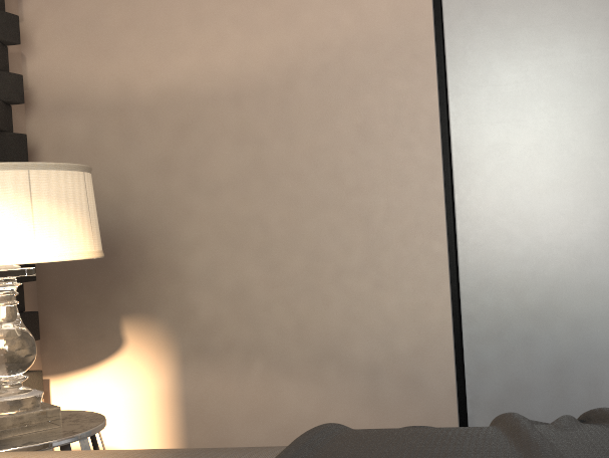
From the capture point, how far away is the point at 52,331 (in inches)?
129

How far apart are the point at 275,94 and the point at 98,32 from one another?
2.22 ft

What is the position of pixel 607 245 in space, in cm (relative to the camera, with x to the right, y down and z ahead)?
(101, 6, 285)

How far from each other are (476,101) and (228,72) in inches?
34.0

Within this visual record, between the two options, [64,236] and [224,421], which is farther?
[224,421]

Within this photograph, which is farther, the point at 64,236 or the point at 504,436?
the point at 64,236

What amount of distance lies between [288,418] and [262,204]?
74 centimetres

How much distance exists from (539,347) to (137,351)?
1.40m

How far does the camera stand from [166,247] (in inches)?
125

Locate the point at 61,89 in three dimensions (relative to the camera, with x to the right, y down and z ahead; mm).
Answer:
(-850, -492, 3268)

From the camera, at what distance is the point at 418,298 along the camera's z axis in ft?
9.72

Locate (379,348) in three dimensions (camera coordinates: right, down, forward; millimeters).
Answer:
(257, 405, 2999)

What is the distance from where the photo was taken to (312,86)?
120 inches

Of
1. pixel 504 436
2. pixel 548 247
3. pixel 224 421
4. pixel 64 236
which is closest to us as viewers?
pixel 504 436

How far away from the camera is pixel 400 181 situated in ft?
9.75

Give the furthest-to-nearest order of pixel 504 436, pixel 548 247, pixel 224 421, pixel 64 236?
pixel 224 421 > pixel 548 247 > pixel 64 236 > pixel 504 436

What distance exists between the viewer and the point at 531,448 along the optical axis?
103cm

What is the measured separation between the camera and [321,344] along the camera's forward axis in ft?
10.00

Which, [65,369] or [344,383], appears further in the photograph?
[65,369]

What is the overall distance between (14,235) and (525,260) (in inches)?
64.5

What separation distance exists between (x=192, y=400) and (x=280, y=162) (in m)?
0.89

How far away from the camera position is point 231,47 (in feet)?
10.2

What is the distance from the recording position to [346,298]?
9.92 ft
